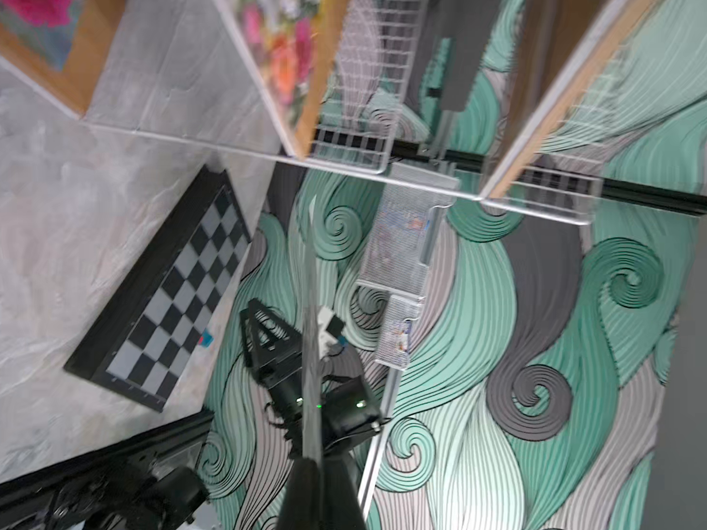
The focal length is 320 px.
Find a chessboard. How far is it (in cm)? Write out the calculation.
Position in the image: (167, 296)
Edges: (111, 391), (227, 177)
Size in the image = sqrt((227 - 111)^2 + (391 - 177)^2) = 243 px
Actual size ≈ 35.3 cm
Depth = focal length * actual size / size in the image = 320 * 35.3 / 243 = 46.5 cm
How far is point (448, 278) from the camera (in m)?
0.78
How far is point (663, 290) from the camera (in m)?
0.70
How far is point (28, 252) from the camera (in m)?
0.33
